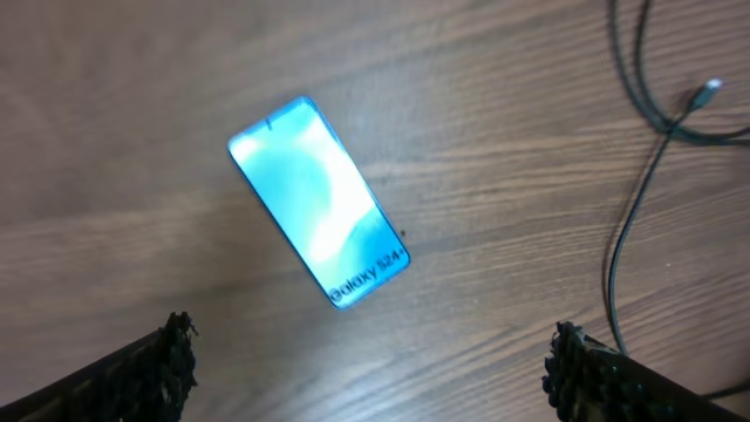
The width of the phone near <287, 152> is 7 centimeters.
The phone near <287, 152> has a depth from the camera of 29 centimeters.
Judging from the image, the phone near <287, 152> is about 16 centimeters long.
